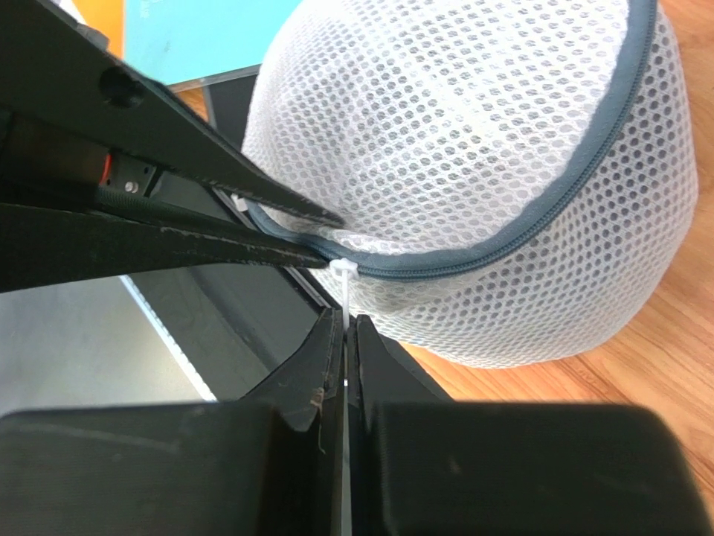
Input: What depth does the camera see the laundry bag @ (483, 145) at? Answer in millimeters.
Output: It's about 136 millimeters away.
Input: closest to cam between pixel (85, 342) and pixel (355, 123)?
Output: Pixel (355, 123), I think.
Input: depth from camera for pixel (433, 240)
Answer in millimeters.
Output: Around 139 millimeters.
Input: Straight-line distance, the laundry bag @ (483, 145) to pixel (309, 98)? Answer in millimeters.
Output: Just about 64 millimeters.
